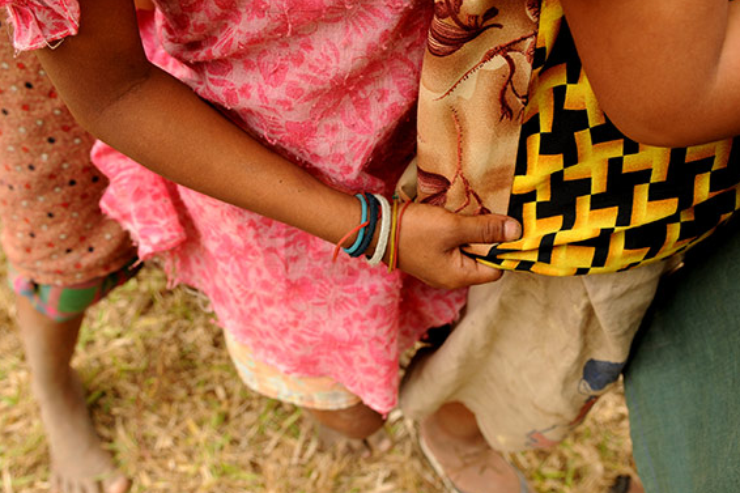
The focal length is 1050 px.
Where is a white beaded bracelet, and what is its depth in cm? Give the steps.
Pixel: (382, 232)
Edges: (375, 264), (386, 199)
Apparent size = √((386 - 375)² + (264 - 199)²) = 66 px
Actual size ≈ 5.3 cm
Distance from the camera = focal length × actual size / apparent size = 1050 × 5.3 / 66 = 84.3 cm
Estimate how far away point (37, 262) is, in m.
1.13
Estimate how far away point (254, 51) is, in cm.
79.3
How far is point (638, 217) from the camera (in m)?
0.80
